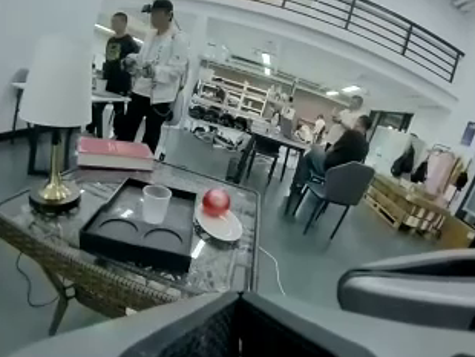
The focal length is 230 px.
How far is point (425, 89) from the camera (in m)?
3.628
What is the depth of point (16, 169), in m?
1.577
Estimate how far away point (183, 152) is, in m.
3.384
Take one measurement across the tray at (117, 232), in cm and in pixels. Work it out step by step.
Actual size ~ 22.2 cm
Edges: (96, 213), (192, 233)
Apparent size = sqrt((192 - 96)**2 + (233 - 213)**2) = 98 px
